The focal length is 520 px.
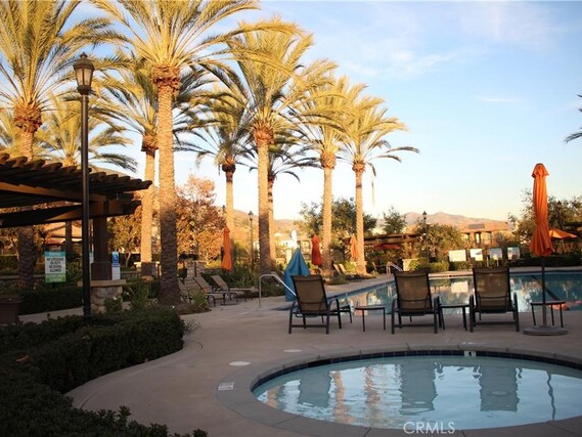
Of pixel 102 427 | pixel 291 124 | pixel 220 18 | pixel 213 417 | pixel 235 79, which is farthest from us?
pixel 291 124

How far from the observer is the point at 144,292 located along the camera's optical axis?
14.0 m

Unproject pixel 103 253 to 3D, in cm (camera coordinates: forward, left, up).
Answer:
(1143, 410, -76)

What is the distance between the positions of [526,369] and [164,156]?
38.1 ft

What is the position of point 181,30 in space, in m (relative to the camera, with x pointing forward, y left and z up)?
(15.47, 3.24, 5.57)

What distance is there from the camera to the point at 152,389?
5.94 m

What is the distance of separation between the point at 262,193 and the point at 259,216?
1021 millimetres

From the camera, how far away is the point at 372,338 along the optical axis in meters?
9.22

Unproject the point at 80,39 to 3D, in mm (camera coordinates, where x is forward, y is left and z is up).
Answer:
(17269, 6975, 5925)

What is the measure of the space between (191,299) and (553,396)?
11.7 meters

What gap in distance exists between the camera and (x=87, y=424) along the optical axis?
3.53 m

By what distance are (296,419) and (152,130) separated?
20159 millimetres

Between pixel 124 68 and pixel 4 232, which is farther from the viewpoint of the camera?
pixel 4 232

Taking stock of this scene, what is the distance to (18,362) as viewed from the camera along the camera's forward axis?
219 inches

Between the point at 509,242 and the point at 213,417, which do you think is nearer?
the point at 213,417

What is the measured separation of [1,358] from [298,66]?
59.4ft

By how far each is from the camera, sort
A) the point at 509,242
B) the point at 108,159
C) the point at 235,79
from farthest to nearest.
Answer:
the point at 509,242
the point at 108,159
the point at 235,79

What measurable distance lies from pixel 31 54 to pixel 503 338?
1610 centimetres

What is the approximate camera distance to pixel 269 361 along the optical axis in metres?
7.30

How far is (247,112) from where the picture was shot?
22.9 m

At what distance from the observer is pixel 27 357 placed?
569cm

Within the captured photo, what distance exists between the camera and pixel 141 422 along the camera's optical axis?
4.71 metres

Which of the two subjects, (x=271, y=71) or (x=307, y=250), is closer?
(x=271, y=71)
